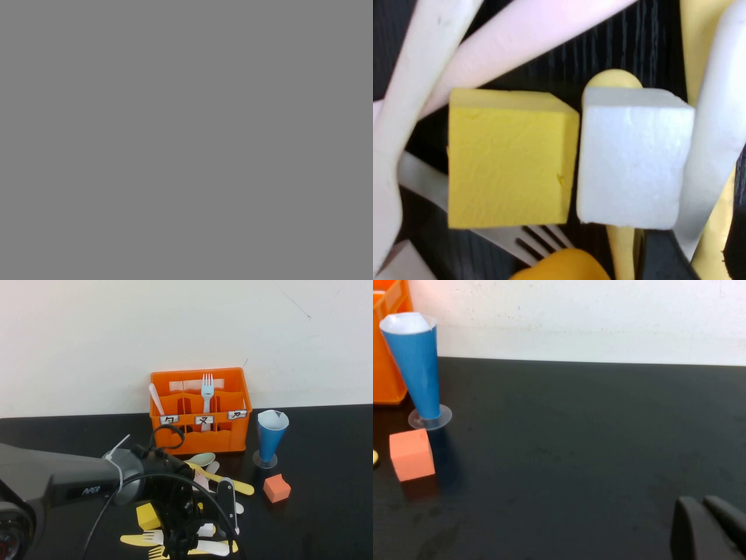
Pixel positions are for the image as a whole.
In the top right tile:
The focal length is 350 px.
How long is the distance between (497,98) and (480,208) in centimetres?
3.3

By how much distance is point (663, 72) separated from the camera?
12.5cm

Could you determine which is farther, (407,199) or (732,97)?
(407,199)

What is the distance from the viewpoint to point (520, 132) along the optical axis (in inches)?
3.78

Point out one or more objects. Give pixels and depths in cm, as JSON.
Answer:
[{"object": "yellow cube", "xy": [510, 160], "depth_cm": 9.7}, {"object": "white handle", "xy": [717, 128], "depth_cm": 10.7}, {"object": "white cube", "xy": [632, 158], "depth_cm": 9.4}]

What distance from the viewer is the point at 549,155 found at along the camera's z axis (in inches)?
3.88

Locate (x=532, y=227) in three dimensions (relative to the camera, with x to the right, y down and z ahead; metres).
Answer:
(-0.010, 0.032, 0.135)

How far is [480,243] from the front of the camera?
14.5 cm

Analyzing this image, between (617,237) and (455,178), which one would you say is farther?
(617,237)

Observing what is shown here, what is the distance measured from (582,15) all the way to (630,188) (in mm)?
55

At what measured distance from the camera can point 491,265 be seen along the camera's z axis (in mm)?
147

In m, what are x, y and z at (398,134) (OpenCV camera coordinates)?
(-0.053, -0.003, 0.118)

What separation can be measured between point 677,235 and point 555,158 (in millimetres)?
53

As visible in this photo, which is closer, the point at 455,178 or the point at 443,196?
the point at 455,178

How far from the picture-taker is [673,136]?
9.3 centimetres

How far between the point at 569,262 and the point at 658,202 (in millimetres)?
36

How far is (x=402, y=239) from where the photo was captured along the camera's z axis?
14.7cm

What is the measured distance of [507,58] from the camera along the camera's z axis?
0.376 ft
